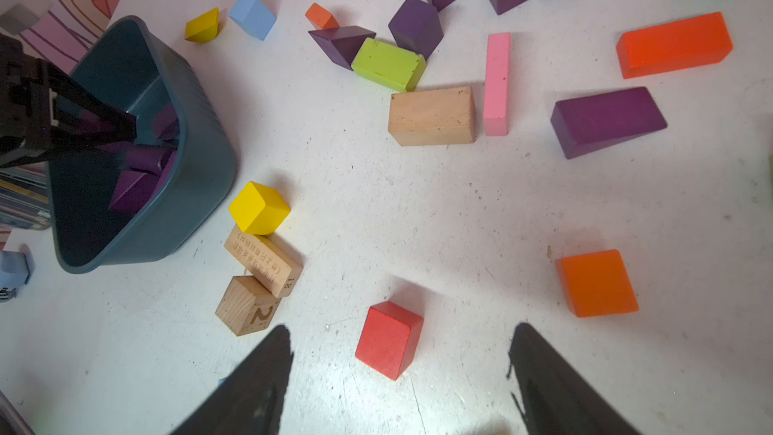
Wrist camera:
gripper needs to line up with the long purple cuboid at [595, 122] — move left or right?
right
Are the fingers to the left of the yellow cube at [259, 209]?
no
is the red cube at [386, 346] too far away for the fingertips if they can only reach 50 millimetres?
yes
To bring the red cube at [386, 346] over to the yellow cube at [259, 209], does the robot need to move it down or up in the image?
up
